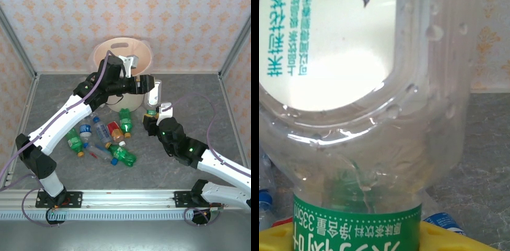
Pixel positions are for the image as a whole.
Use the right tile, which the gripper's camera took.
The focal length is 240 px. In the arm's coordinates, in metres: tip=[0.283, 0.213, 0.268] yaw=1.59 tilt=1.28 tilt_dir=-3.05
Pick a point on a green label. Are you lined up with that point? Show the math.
Green label: at (357, 244)
Where the gripper would land if lowered straight down: (357, 233)
Gap right in the image ≈ 0.008 m
Gap up in the image ≈ -0.017 m
Image right, in the arm's axes = (cos(yaw), sin(yaw)) = (cos(1.59), sin(1.59)) = (-0.019, 1.000)
Image up, in the arm's axes = (-sin(yaw), cos(yaw)) = (-1.000, -0.019)
Move = gap right * image right + gap up * image up = 0.008 * (-0.019, 1.000) + (-0.017) * (-1.000, -0.019) = (0.017, 0.008) m
New position = tip + move = (0.283, 0.213) + (0.017, 0.008) = (0.300, 0.221) m
Length of the move = sqrt(0.017^2 + 0.008^2) = 0.019 m
Lined up (within 0.02 m)? 0.019 < 0.02, so yes
